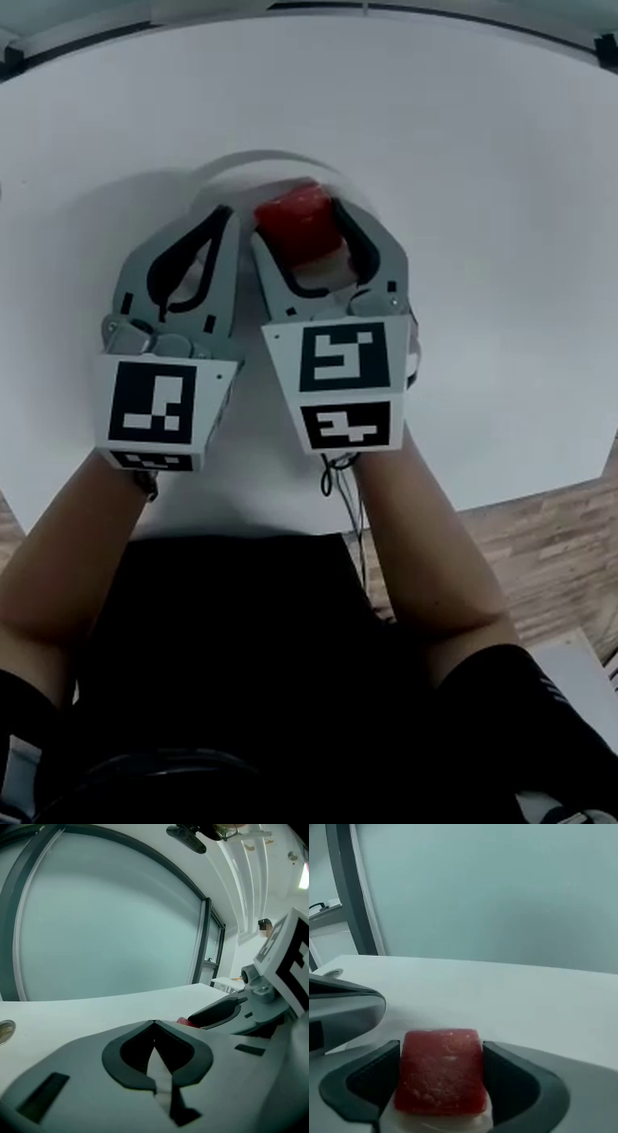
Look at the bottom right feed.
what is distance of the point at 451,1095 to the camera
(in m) Looks like 0.078m.
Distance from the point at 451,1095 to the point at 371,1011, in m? About 0.080m.
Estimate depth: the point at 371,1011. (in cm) Approximately 8.9cm.
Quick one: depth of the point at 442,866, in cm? Around 45.5cm.
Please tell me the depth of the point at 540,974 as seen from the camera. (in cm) That's 24.3cm.
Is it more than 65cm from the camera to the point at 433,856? No.
